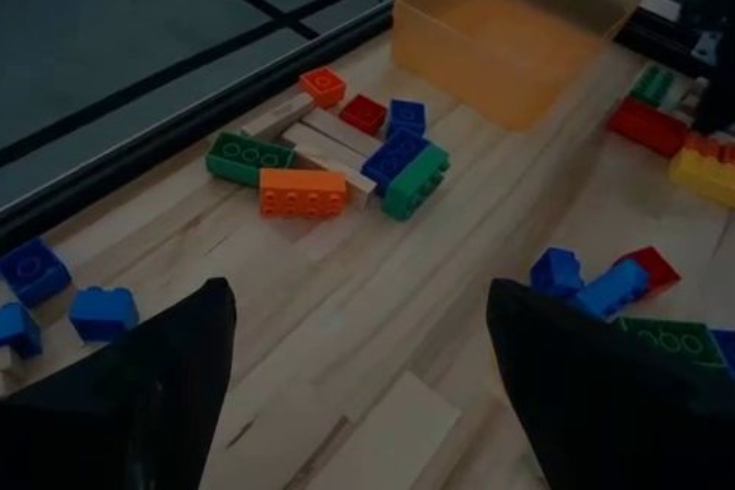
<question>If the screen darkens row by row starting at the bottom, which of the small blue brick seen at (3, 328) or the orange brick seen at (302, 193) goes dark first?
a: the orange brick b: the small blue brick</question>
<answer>b</answer>
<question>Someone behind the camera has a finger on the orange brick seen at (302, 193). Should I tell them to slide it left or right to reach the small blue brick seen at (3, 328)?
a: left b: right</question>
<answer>a</answer>
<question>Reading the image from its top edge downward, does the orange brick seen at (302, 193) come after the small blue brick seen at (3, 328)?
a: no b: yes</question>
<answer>a</answer>
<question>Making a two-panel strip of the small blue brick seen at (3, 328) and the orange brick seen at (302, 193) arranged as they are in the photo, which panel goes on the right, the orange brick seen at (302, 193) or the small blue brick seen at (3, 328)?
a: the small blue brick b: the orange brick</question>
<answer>b</answer>
